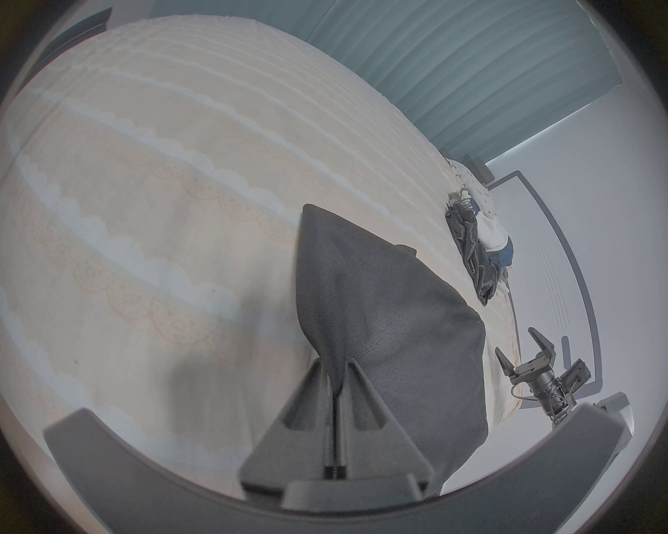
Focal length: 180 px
Tell me the distance between the camera and point x=338, y=271. In mm, please. Tell me briefly.
It's 122 mm away.

Tell me the distance between the camera and point x=380, y=203. In mm, please. Tell me briefly.
It's 209 mm away.

Tell me the distance between the camera and point x=399, y=175. In mm, please. Tell me briefly.
It's 291 mm away.

Tell me the distance between the camera and point x=348, y=316. In mm, please. Tell me briefly.
It's 117 mm away.

Tell me the distance between the camera and point x=431, y=355. In mm, please. Tell me briefly.
It's 161 mm away.

Tell me the distance between the camera and point x=390, y=153. In mm, please. Tell me briefly.
It's 315 mm away.

